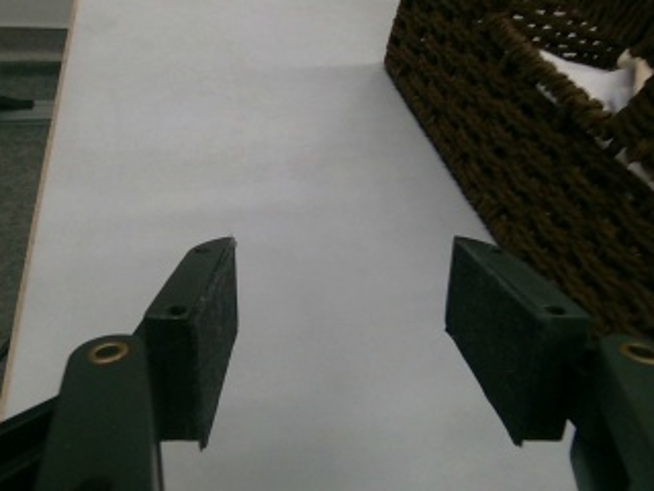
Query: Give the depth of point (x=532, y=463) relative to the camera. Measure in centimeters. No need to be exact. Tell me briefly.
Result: The range from the camera to point (x=532, y=463) is 16 cm.
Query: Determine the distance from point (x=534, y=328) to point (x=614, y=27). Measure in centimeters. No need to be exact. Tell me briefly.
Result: The direct distance between point (x=534, y=328) and point (x=614, y=27) works out to 13 cm.
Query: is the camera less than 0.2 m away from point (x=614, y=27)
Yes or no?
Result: Yes.
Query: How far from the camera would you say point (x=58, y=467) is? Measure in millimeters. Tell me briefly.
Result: Point (x=58, y=467) has a depth from the camera of 44 mm.
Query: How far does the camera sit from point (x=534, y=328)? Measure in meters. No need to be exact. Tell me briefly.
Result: From where the picture was taken, point (x=534, y=328) is about 0.07 m away.
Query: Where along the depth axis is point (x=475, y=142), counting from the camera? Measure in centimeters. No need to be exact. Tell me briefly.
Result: The z-distance from the camera to point (x=475, y=142) is 23 cm.
